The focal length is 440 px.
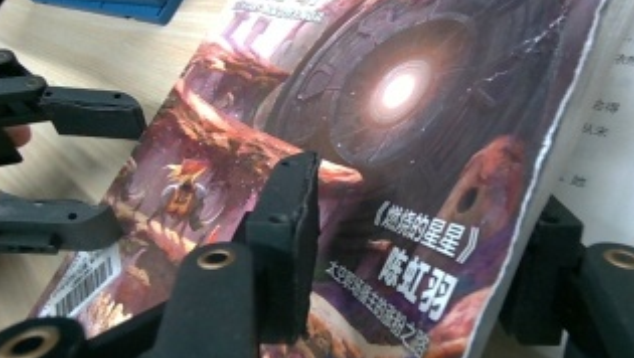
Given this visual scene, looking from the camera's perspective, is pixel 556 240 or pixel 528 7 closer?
pixel 556 240

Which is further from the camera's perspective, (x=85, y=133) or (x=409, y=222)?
(x=85, y=133)

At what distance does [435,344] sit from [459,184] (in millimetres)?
34

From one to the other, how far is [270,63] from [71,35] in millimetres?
219

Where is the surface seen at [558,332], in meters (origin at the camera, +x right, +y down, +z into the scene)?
(0.040, 0.026, 0.071)

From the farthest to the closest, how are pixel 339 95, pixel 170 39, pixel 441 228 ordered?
pixel 170 39 → pixel 339 95 → pixel 441 228

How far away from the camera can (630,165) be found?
9.2cm

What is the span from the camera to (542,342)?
0.073 metres

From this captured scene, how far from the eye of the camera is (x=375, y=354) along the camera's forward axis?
10.1 cm

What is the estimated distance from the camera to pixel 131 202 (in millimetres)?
185

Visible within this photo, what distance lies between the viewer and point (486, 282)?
0.073m

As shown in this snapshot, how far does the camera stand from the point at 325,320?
0.109 meters

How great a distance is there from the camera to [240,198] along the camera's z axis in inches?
5.62

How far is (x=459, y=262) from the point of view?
0.309 feet

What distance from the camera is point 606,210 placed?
9.1 centimetres

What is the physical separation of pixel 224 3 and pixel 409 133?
5.85 inches

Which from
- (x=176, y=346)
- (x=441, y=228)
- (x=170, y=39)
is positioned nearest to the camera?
(x=176, y=346)

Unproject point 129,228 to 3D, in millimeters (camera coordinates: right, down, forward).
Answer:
(-73, 19, 179)

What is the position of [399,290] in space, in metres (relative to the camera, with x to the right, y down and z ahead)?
(0.020, 0.026, 0.103)

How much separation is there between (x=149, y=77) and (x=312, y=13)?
104mm

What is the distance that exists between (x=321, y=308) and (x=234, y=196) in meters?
0.058

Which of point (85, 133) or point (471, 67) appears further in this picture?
point (85, 133)

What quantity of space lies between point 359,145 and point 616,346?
89 mm
